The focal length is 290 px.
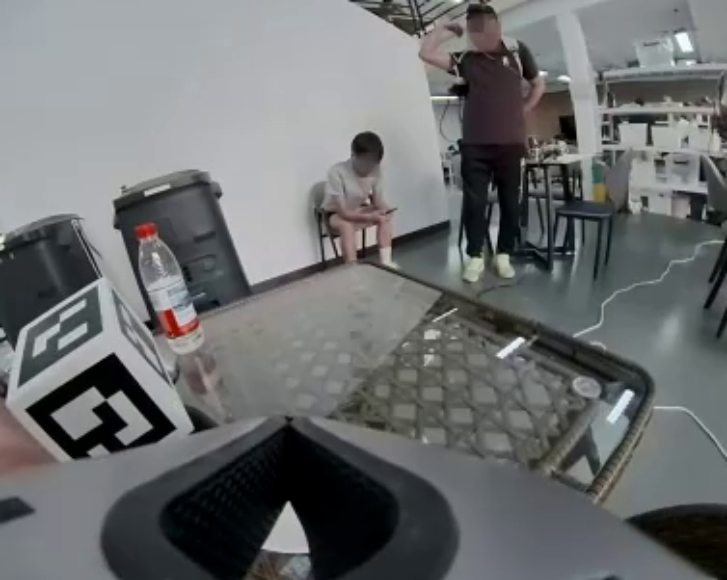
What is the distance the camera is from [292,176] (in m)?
2.025

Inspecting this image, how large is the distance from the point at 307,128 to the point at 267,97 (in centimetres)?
38.2

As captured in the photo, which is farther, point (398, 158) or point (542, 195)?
point (398, 158)

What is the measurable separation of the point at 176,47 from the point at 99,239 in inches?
55.34

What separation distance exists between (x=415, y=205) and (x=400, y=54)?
4.692 ft

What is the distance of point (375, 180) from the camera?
6.065 ft

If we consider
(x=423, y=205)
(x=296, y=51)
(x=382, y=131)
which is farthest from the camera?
(x=423, y=205)

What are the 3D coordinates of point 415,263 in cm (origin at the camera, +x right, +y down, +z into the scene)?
(42.6, -21.6, 240.5)

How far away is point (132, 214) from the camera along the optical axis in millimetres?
1052

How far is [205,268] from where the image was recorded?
129.0 cm

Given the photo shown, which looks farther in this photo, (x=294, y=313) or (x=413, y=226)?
(x=413, y=226)

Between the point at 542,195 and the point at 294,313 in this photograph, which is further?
the point at 542,195

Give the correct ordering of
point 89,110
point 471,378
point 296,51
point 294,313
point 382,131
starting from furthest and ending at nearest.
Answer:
point 382,131 → point 296,51 → point 89,110 → point 294,313 → point 471,378

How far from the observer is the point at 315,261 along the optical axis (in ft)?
7.697

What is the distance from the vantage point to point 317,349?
44.2 centimetres

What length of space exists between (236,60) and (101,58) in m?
0.919

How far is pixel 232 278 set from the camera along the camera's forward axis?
1387 millimetres

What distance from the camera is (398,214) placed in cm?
271.2

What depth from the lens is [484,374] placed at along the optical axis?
0.354 m

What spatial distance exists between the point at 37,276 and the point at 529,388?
1.733m

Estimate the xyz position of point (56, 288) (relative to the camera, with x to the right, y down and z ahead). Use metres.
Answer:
(-1.395, 0.018, 0.885)

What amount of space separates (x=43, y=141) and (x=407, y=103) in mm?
2914

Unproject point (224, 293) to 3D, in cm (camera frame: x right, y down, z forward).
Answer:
(-70.6, 2.7, 137.8)
